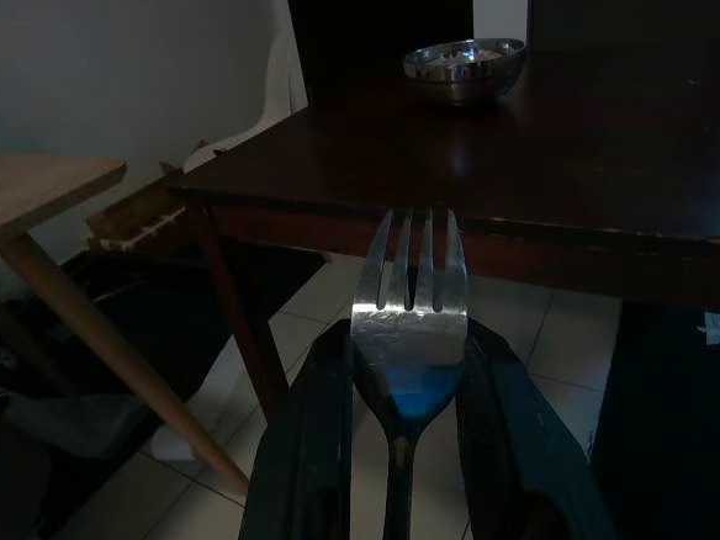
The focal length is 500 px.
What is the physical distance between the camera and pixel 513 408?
0.08 m

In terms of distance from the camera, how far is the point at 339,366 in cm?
8.7

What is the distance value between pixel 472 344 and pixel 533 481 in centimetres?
3.2

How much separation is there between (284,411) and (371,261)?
0.149 ft

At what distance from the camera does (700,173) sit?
0.43 meters

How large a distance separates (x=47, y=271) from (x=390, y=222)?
69.9 cm

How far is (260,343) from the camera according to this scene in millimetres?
757

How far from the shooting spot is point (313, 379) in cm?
8.4

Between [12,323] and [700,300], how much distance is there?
1308mm

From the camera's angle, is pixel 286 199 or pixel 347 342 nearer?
pixel 347 342

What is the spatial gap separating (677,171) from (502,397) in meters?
0.46

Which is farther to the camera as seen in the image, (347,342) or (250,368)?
(250,368)

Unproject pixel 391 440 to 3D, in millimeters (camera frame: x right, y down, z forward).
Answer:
(6, 32, 92)

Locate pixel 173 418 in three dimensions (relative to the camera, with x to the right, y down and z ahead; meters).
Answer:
(-0.341, 0.271, 0.896)

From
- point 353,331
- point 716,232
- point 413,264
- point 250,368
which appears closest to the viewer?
point 353,331

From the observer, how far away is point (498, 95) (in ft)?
2.23

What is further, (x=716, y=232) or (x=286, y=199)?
(x=286, y=199)

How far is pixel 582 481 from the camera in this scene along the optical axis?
0.222 feet

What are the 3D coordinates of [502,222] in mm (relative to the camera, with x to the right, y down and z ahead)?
(122, -41, 428)

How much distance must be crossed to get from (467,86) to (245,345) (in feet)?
1.59

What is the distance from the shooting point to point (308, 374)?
8.6cm

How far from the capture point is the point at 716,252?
36.3 cm

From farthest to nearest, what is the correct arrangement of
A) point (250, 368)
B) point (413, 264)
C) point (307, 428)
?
point (250, 368) > point (413, 264) > point (307, 428)
